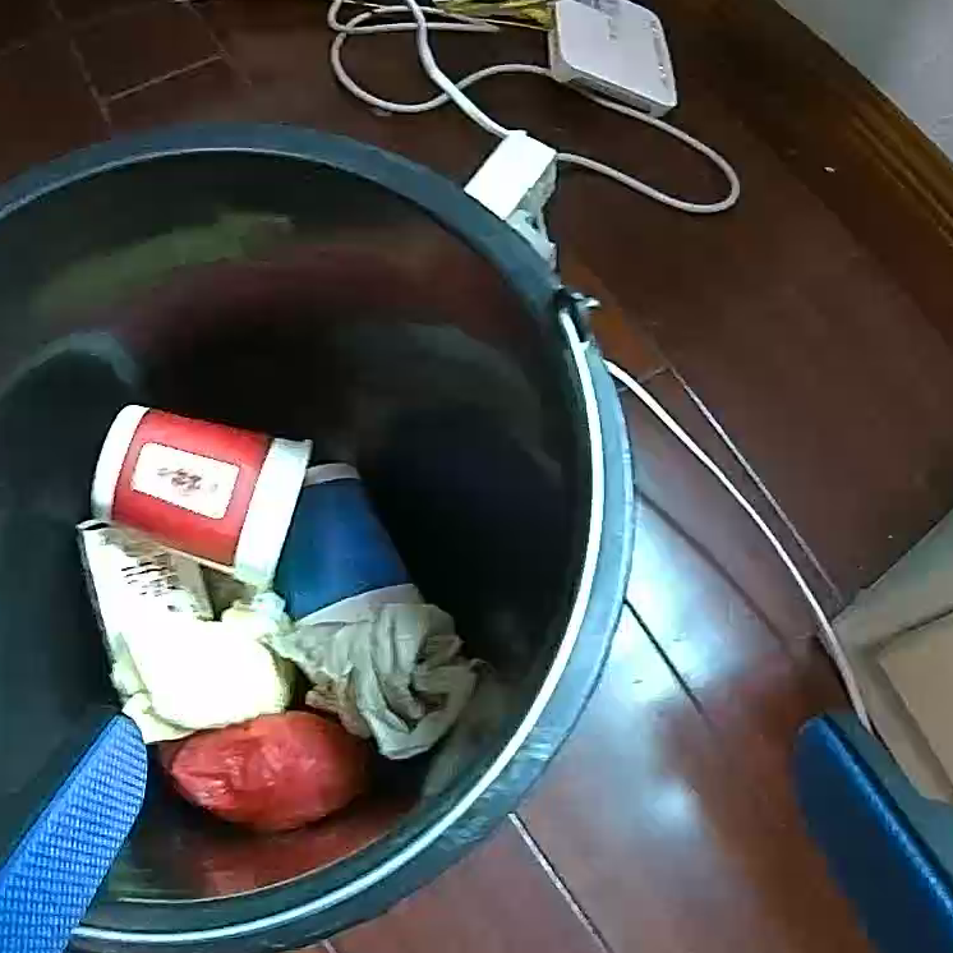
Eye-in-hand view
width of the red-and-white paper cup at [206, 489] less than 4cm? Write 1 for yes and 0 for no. 0
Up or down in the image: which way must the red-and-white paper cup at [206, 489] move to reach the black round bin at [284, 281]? Up.
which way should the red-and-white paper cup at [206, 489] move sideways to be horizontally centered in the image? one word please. Right.
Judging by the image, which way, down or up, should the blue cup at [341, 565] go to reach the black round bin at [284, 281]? Up.
